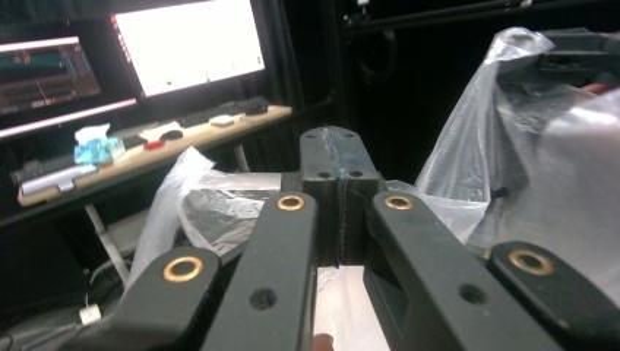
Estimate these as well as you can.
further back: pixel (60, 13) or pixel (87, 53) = Pixel (60, 13)
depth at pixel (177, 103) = 165 centimeters
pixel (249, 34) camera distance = 149 centimeters
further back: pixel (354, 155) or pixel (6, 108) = Pixel (6, 108)
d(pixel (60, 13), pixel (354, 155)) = 187 centimeters
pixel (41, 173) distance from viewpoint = 107 centimeters
